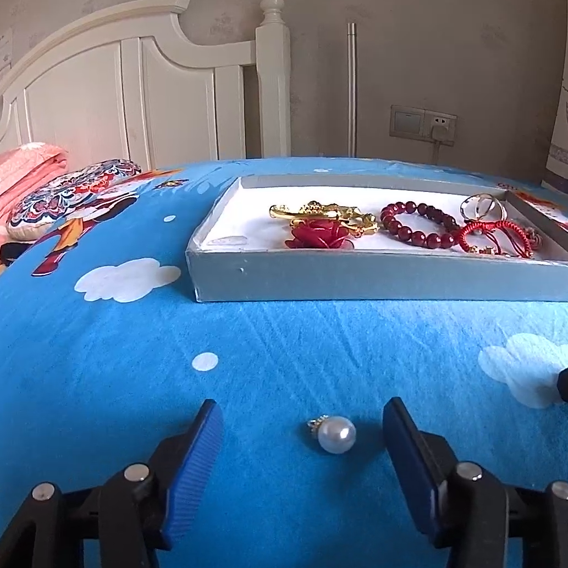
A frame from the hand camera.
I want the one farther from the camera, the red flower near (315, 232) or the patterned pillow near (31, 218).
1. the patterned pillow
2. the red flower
1
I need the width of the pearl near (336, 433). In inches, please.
0.5in
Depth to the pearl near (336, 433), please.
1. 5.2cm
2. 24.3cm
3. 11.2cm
3
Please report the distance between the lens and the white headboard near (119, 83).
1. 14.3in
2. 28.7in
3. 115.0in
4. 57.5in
2
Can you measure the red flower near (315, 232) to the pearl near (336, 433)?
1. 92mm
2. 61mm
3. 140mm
3
